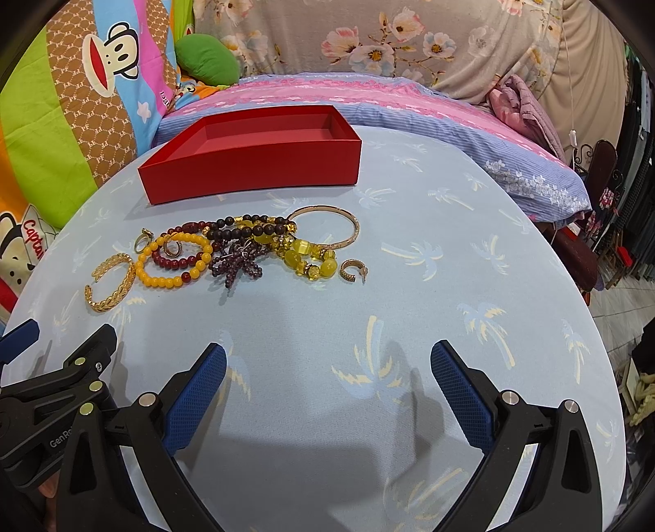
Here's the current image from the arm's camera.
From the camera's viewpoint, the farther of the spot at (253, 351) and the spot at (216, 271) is the spot at (216, 271).
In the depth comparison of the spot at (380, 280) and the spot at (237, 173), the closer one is the spot at (380, 280).
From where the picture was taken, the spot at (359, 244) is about one hundred ninety-six millimetres away.
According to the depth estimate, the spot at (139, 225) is two hundred thirteen millimetres from the camera.
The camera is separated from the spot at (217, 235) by one hundred seventy-five millimetres.
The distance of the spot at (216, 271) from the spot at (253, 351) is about sixty-five millimetres.
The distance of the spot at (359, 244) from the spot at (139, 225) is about two hundred twenty-nine millimetres.
